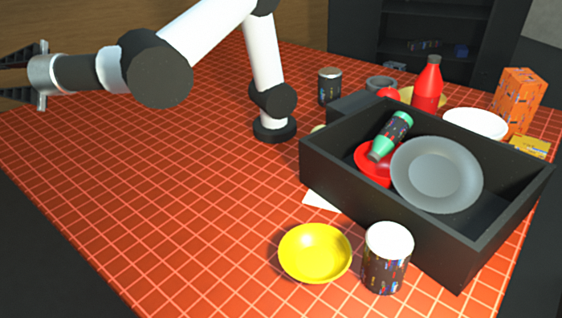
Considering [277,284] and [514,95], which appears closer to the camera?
[277,284]

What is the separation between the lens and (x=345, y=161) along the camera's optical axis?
0.864 meters

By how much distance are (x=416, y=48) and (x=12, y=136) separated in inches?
74.13

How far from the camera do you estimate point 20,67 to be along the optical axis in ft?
1.987

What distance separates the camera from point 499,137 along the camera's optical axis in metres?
0.821

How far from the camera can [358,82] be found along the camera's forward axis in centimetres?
122.8

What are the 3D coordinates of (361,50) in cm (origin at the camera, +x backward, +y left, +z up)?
(-192.2, -45.2, 60.6)

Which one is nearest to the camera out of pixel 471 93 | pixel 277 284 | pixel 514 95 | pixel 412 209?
pixel 412 209

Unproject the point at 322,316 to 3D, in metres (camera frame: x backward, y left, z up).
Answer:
(-0.551, -0.067, -0.255)

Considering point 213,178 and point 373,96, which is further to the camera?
point 373,96

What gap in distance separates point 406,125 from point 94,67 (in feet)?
2.063

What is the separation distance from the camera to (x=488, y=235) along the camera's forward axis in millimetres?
511

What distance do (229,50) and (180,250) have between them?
3.551 feet

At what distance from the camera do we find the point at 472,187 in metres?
0.672

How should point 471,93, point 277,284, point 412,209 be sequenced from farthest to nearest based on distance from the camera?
point 471,93 → point 277,284 → point 412,209

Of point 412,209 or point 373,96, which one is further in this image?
point 373,96

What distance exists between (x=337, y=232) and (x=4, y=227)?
5.576 ft

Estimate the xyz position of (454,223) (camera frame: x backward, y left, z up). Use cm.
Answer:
(-68.3, -35.1, -13.1)

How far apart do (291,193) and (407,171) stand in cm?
25.9

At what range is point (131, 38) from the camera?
1.741ft

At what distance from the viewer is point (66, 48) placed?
2471 millimetres

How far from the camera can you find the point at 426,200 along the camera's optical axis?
0.671 metres

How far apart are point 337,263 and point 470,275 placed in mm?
216
